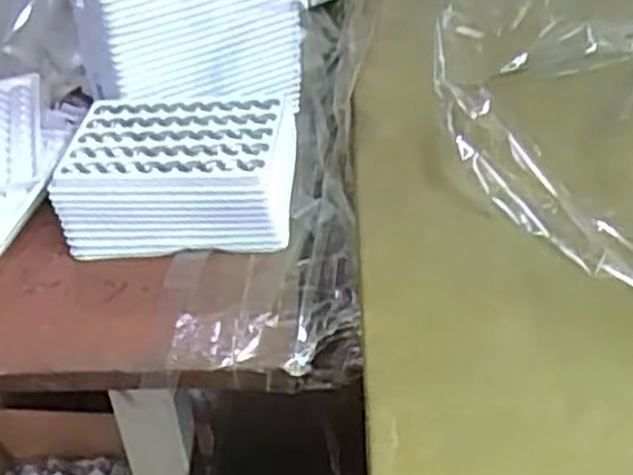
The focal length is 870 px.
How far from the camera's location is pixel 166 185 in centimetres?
46.6

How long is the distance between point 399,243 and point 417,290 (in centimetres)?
4.7

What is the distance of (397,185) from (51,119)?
27.5cm

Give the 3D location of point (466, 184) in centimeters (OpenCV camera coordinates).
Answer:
(7.9, -2.8, 46.4)

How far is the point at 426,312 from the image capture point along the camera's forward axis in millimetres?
385

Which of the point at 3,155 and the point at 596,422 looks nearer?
the point at 596,422

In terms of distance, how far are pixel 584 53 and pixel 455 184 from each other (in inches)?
5.60

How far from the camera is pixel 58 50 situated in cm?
67.9

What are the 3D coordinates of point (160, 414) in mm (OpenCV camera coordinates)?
(-98, 112, 541)

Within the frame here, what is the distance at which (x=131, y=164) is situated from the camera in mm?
480

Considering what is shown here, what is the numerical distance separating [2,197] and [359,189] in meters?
0.225

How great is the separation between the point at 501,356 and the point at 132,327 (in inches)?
7.69

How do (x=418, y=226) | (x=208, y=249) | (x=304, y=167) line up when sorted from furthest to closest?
(x=304, y=167) > (x=208, y=249) > (x=418, y=226)

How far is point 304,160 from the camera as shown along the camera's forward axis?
1.852 ft

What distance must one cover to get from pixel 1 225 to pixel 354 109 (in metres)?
0.228

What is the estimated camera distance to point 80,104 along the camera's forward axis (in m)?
0.630

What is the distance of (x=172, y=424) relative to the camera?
0.546 m

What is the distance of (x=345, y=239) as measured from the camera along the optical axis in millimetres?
475

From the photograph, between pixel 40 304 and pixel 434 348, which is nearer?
pixel 434 348

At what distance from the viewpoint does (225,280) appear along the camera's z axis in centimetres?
48.2

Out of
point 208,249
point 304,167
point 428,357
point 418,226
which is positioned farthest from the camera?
point 304,167

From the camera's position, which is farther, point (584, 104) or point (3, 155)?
point (3, 155)

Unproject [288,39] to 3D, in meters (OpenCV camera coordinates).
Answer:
(-0.019, -0.132, 0.581)
